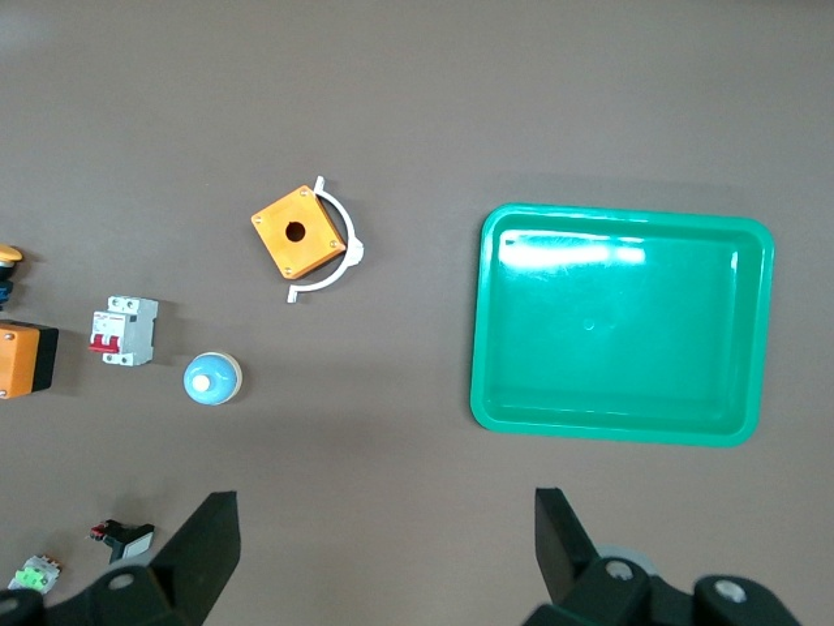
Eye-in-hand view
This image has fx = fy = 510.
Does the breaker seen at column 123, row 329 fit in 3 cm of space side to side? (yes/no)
No.
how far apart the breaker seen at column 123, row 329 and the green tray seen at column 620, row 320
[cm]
56.9
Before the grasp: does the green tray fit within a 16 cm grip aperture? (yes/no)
No.
